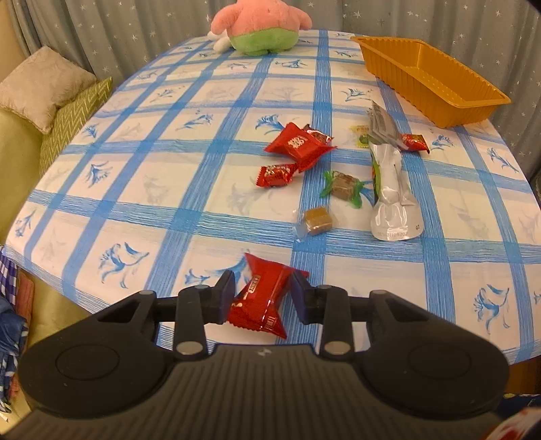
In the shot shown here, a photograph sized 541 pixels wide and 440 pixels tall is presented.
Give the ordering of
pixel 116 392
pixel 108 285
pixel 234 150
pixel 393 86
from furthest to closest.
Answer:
pixel 393 86, pixel 234 150, pixel 108 285, pixel 116 392

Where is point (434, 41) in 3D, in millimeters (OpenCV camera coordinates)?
(629, -638, 600)

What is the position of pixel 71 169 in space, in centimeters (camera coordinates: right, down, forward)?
(-31.5, -7.3, 32.2)

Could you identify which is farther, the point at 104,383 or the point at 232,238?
the point at 232,238

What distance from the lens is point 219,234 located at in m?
0.225

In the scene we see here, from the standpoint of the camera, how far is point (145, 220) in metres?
0.243

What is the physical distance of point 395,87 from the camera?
35.7 centimetres

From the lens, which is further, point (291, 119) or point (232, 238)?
point (291, 119)

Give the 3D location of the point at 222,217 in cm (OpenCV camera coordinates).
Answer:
(-3.9, 0.3, 23.7)

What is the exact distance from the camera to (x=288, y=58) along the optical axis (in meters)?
0.469

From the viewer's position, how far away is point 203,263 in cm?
20.9

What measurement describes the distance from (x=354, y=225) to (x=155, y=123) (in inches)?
13.08

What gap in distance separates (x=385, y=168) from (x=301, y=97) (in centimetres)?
20.4

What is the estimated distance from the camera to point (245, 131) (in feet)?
1.045

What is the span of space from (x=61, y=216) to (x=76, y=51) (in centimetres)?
117.7

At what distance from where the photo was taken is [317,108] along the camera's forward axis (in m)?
0.341

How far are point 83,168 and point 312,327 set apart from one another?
0.382m

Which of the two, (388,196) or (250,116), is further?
(250,116)

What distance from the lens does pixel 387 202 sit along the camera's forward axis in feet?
0.681

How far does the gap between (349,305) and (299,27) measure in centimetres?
66.0

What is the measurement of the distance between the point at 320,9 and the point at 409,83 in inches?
21.06

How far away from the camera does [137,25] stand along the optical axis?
71.1 centimetres

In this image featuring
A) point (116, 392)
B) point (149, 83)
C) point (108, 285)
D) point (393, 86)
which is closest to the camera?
point (116, 392)
